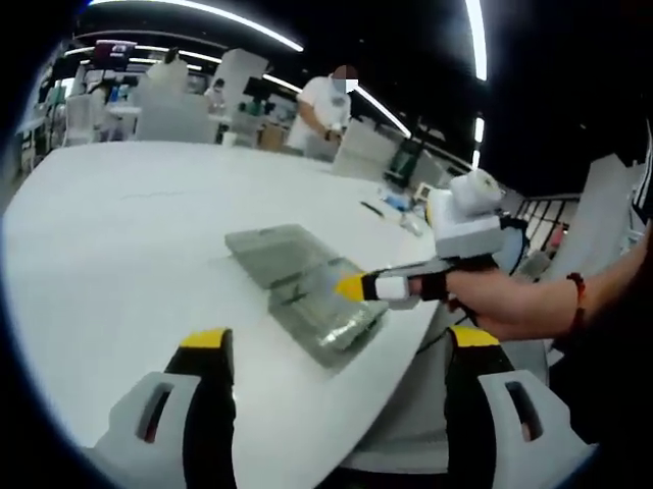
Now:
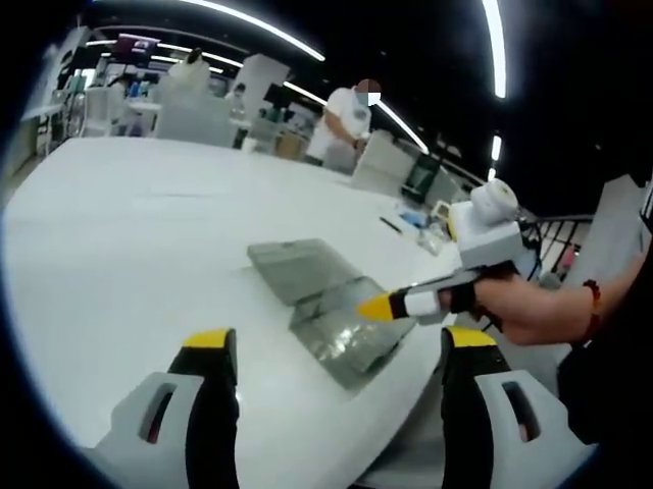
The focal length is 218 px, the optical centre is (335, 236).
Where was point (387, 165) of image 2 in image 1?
[369, 151]
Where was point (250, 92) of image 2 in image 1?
[229, 87]
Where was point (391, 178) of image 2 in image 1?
[373, 164]
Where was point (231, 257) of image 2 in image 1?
[211, 248]
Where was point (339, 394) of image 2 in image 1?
[319, 374]
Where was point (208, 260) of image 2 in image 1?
[190, 252]
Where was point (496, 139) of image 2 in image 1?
[479, 121]
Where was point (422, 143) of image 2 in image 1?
[405, 127]
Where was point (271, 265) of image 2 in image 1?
[249, 252]
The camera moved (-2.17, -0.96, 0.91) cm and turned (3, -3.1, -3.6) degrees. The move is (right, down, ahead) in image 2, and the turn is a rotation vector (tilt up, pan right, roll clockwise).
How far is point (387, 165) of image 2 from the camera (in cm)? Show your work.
In image 1: (369, 151)
Lens distortion: small
Without the rotation = (369, 151) rotated by (-3, 3.1, 3.6) degrees = (385, 166)
Disparity in x = 385 - 387 = -2 px, too small to triangulate
Estimated depth ≈ 141.9 cm
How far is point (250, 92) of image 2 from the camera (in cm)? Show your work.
In image 1: (229, 87)
Lens distortion: too large to triangulate
Estimated depth ≈ 404.2 cm
